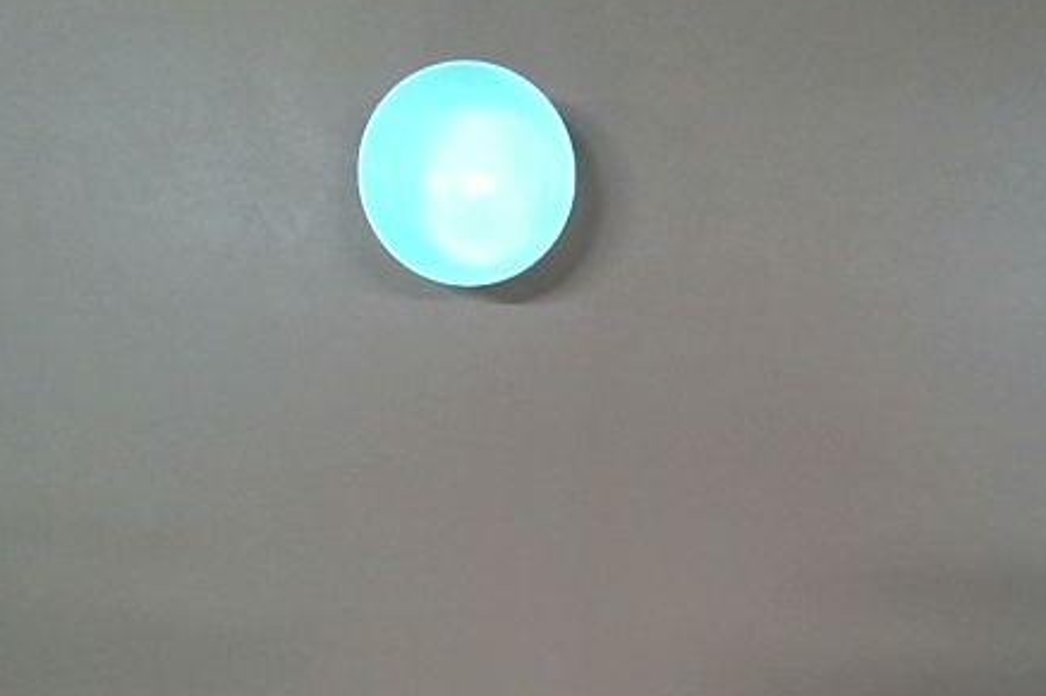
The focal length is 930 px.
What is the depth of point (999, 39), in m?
0.527
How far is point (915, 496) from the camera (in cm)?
56.7
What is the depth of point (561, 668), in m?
0.589
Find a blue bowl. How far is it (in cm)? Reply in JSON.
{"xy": [467, 173], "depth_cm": 53.7}
